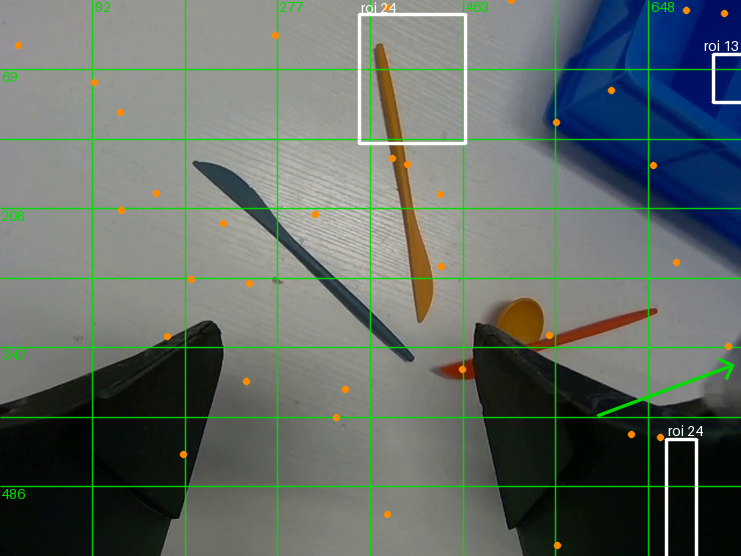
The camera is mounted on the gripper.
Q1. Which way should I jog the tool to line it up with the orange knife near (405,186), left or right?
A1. Right, judging by the image.

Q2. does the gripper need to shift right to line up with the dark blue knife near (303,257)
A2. No

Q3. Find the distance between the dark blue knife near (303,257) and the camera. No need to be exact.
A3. Its depth is about 29 cm.

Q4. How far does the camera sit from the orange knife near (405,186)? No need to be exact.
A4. Roughly 31 cm from the viewpoint.

